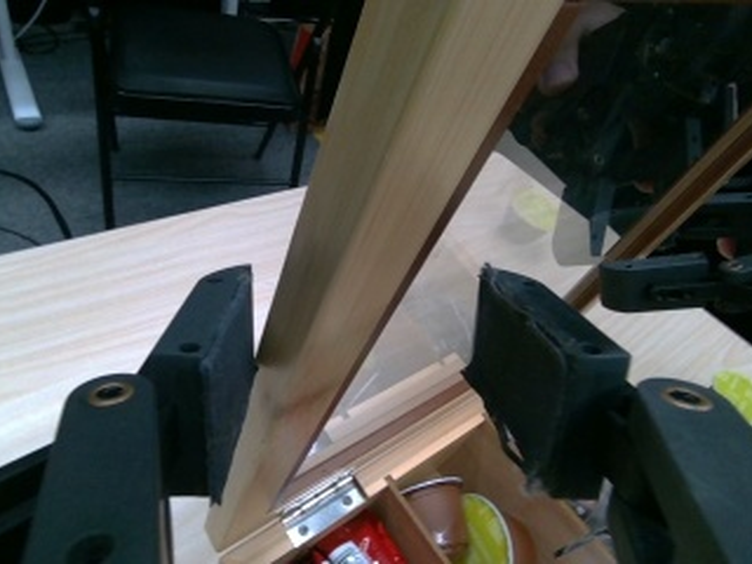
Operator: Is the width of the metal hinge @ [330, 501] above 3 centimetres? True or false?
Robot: False
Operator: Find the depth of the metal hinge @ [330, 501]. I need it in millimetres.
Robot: The depth is 218 millimetres.
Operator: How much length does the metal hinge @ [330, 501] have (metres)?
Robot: It's about 0.036 metres long.
